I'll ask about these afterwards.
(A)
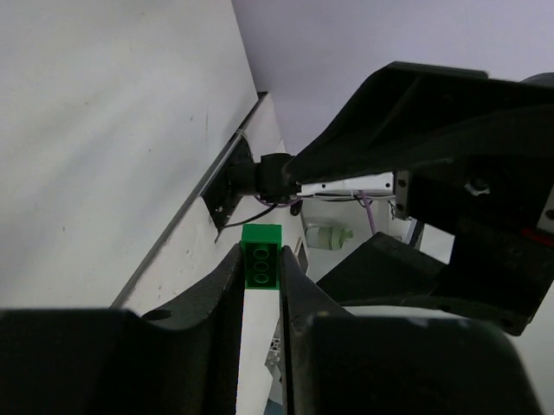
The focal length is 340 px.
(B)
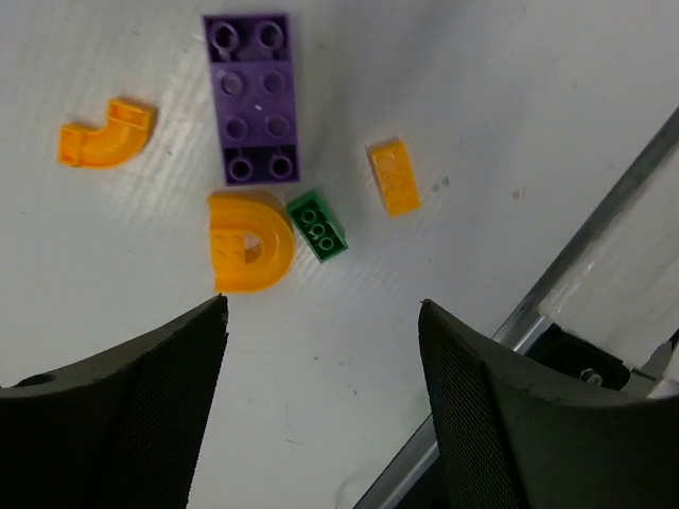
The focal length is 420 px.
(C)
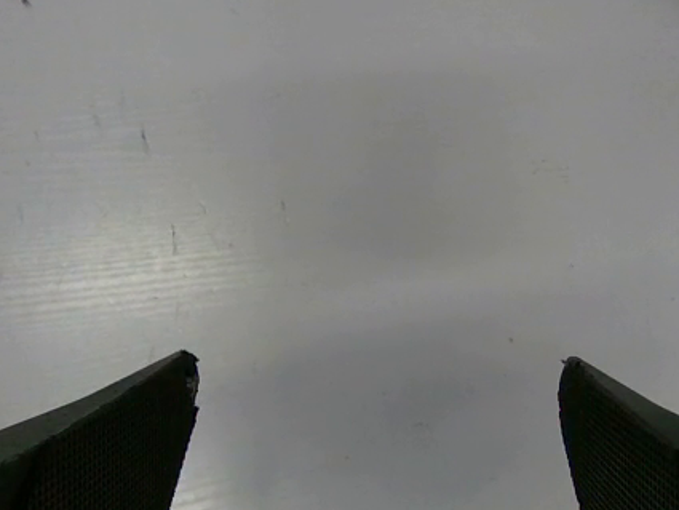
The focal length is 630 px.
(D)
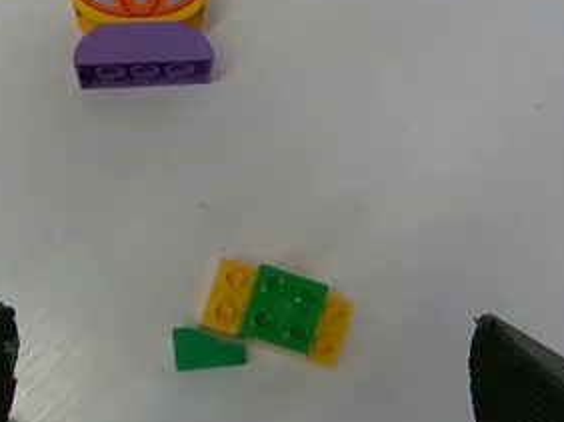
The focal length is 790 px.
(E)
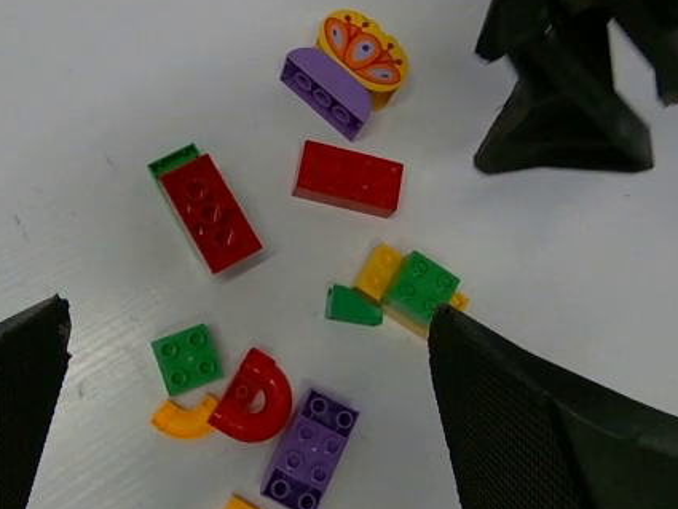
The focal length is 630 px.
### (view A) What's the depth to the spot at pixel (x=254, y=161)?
Around 755mm.

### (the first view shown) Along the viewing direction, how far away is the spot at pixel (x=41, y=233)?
Depth: 319mm.

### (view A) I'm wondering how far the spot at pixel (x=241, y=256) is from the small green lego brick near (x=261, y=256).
Approximately 10mm.

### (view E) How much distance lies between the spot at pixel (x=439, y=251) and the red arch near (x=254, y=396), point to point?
About 150mm, straight-line.

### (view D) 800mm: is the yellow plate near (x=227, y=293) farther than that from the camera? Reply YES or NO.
NO

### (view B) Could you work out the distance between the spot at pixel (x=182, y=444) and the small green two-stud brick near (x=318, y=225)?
114mm

